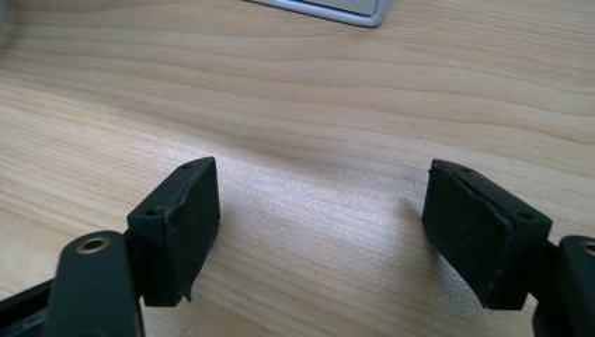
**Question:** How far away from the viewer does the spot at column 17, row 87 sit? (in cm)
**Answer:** 13.2 centimeters

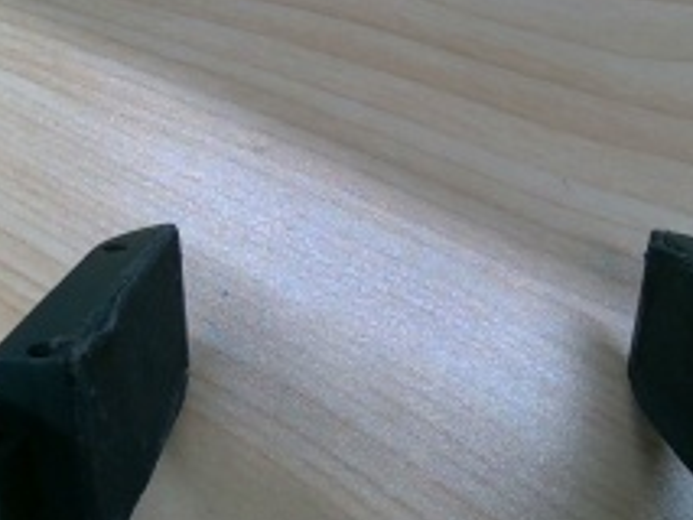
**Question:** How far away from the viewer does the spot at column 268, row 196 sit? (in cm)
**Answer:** 12.0 centimeters

